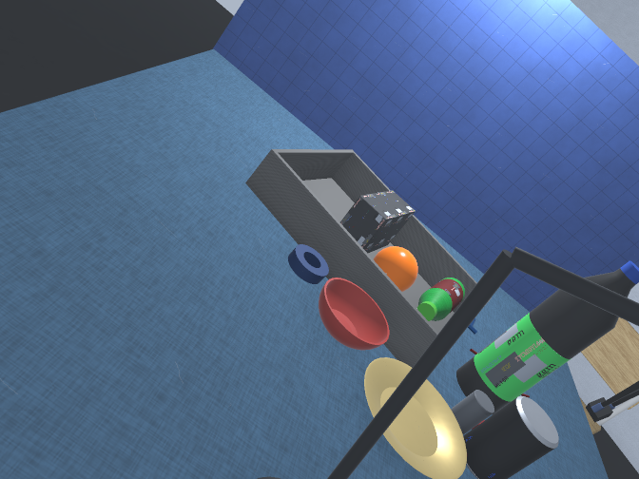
The bottle located at column 543, row 340 — depth?

0.794 metres.

Depth of the bowl located at column 352, row 316 from the viewer?

The bowl located at column 352, row 316 sits about 0.797 metres away.

please estimate depth for the spot at column 123, row 268

Its depth is about 0.585 metres.

How much distance separates the camera from the spot at column 424, row 215?

Close to 1.362 metres.

Give the depth of the plate located at column 419, row 422 relative to the camera.

The depth is 0.726 metres.

